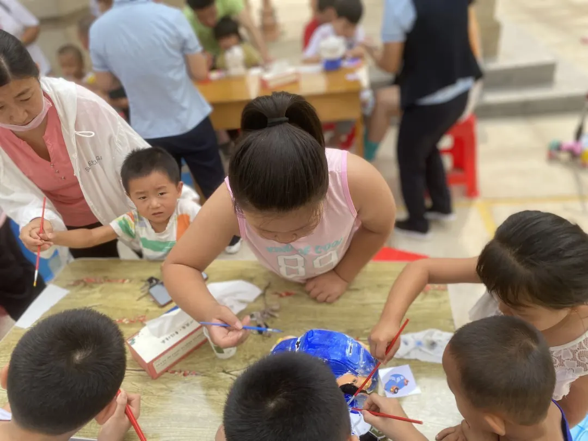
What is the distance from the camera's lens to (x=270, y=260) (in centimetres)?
132

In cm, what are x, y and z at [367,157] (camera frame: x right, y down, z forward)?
(61, -52, 359)

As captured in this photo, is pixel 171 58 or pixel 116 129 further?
pixel 171 58

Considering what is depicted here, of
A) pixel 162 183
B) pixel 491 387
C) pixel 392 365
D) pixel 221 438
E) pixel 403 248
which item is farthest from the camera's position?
pixel 403 248

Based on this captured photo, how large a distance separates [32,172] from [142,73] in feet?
3.12

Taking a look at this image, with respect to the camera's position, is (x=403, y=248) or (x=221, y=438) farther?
(x=403, y=248)

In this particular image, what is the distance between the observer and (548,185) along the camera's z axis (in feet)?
10.5

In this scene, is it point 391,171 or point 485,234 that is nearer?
point 485,234

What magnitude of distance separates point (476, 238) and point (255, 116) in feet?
7.39

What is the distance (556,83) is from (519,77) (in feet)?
1.21

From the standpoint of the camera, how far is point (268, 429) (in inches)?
25.5

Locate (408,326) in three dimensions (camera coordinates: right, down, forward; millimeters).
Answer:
(331, 309, 1271)

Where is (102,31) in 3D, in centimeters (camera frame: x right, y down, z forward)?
(-94, -93, 216)

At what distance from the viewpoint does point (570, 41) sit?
5.12m

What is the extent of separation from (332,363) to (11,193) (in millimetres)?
1212

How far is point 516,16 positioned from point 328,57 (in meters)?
4.32

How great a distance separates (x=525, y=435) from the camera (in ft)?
2.84

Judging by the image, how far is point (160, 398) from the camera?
44.7 inches

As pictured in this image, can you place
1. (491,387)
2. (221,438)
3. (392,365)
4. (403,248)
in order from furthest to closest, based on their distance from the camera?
(403,248)
(392,365)
(221,438)
(491,387)

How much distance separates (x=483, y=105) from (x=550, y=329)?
3.56 metres

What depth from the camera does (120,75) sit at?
7.44 feet

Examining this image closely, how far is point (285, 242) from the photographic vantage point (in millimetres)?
1094

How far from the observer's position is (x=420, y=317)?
1297mm
